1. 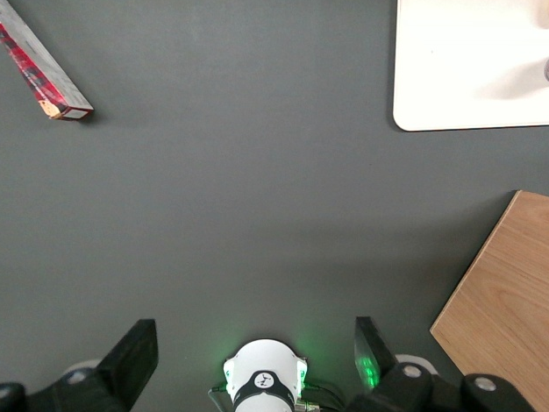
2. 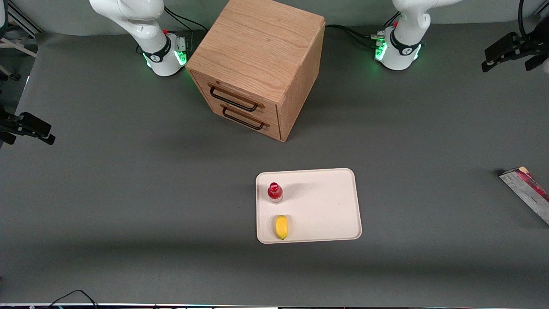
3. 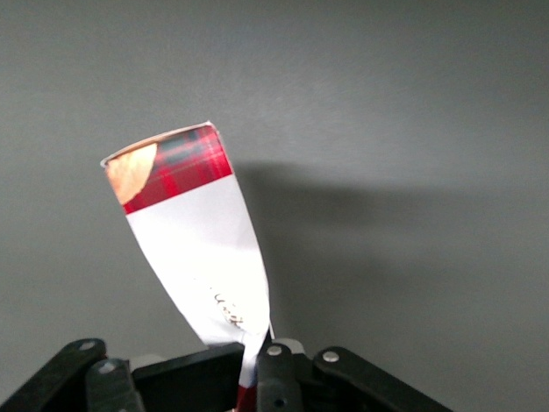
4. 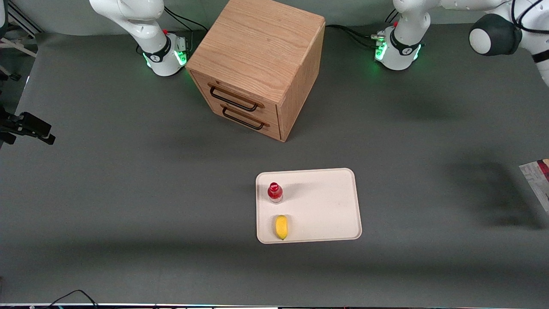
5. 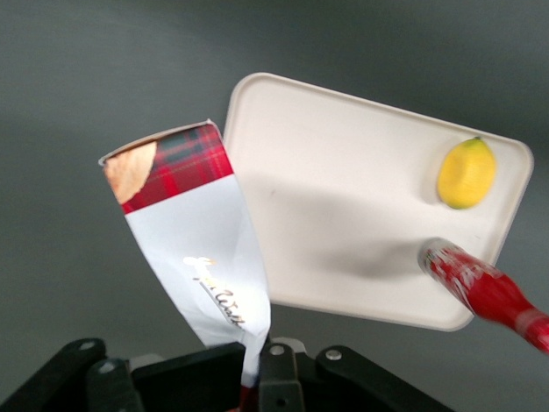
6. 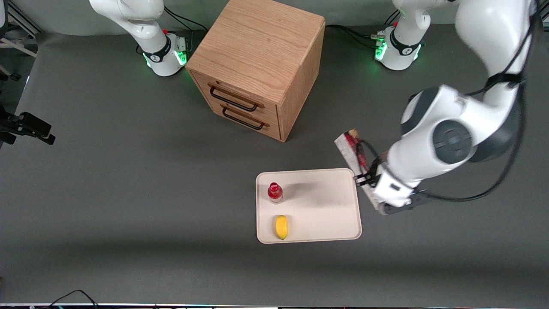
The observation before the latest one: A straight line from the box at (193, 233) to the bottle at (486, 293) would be 29.2 centimeters long.
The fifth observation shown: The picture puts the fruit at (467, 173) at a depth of 38.1 centimeters.
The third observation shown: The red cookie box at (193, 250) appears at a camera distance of 12.5 centimeters.
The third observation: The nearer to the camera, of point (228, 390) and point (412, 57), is point (228, 390).
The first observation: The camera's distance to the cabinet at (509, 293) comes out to 58.1 centimeters.
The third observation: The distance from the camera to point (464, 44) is 24.7 centimeters.
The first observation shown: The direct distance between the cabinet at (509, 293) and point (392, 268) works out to 20.6 centimeters.
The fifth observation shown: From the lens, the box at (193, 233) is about 12.4 centimeters away.
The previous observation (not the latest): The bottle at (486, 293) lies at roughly 30.1 centimeters from the camera.
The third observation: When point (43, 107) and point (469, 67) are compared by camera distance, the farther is point (43, 107).
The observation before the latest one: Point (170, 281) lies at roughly 12.6 centimeters from the camera.
